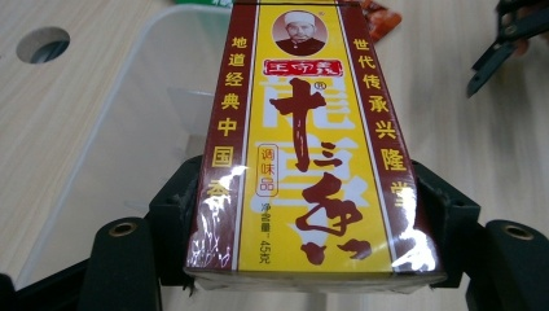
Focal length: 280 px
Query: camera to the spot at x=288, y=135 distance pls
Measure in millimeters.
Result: 78 mm.
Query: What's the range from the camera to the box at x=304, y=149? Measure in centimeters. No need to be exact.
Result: 8 cm.
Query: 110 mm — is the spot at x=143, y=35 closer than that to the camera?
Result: No.
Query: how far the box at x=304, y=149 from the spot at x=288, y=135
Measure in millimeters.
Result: 7 mm.
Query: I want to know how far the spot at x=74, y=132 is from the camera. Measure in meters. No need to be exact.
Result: 0.24 m.
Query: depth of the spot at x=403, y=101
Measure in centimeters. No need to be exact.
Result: 26 cm.
